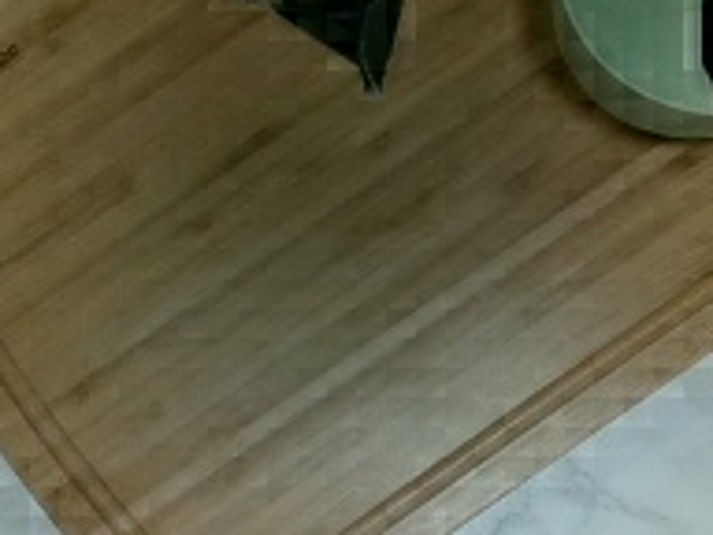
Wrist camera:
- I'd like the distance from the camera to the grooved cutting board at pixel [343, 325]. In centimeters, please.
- Approx. 44 cm
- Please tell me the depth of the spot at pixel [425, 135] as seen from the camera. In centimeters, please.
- Approx. 45 cm
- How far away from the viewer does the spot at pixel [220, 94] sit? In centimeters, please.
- Approx. 46 cm
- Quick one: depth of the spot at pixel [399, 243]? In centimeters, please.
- Approx. 45 cm
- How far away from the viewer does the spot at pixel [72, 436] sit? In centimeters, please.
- Approx. 44 cm
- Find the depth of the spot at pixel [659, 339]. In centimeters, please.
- Approx. 44 cm
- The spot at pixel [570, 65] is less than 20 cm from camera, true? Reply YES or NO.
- NO
